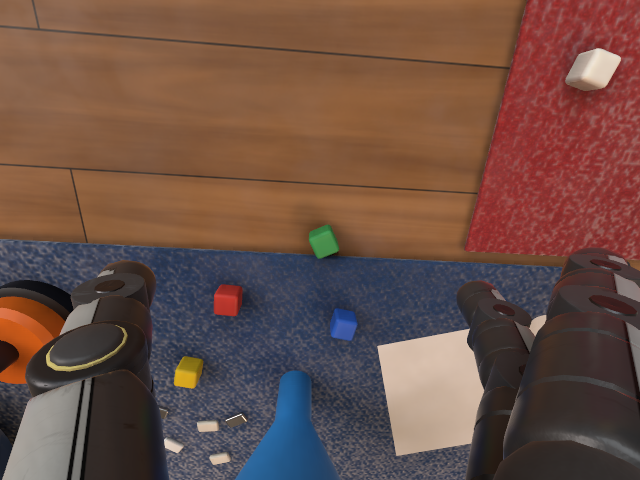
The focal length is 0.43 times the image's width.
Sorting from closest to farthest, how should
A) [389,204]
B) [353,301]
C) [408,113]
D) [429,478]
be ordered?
[408,113], [389,204], [353,301], [429,478]

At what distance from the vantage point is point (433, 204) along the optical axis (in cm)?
24.1

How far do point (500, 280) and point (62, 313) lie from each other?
376 mm

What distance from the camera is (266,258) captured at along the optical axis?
24.6 cm

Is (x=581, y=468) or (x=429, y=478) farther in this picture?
(x=429, y=478)

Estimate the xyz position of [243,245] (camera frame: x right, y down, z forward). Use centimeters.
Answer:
(-6.5, 0.5, 24.9)

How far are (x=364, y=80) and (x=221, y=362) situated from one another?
0.276m

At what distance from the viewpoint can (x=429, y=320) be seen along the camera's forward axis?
0.272 m

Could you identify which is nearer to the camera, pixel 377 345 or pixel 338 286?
pixel 338 286

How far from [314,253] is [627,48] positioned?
0.265m

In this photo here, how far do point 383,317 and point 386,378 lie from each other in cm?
7.3

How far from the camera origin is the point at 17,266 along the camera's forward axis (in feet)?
0.797

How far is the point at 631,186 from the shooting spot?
0.235 m

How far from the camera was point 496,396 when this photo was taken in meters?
0.089

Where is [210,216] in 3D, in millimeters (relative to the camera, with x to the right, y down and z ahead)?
(-90, -19, 240)

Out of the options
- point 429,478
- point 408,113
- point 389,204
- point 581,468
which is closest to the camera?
point 581,468

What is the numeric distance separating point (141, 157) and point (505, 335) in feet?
0.837

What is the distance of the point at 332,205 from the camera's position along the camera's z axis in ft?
0.784

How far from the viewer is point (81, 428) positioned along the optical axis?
2.52 inches

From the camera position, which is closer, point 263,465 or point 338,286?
point 263,465

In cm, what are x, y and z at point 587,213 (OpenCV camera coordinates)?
(22.2, -2.2, 24.2)

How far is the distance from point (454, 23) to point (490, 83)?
0.158 ft

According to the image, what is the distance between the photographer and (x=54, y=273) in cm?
24.6
